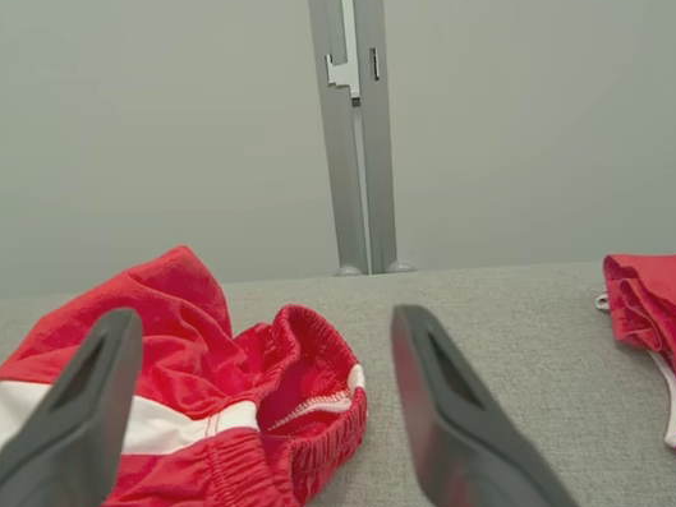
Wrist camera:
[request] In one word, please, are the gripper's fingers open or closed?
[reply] Open
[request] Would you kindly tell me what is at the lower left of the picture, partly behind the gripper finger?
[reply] A red and white garment
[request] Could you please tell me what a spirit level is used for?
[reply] A spirit level is used to check whether a surface is perfectly horizontal or vertical.
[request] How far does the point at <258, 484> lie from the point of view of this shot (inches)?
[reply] 7.9
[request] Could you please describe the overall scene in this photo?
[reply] Red fabric items with white parts lie on a grey, textured surface, one at the lower left and another at the right edge. Two dark gripper fingers reach in from the bottom of the picture. Behind the surface are plain pale grey panels with metal framing between them.
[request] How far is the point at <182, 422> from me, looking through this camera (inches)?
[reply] 8.8
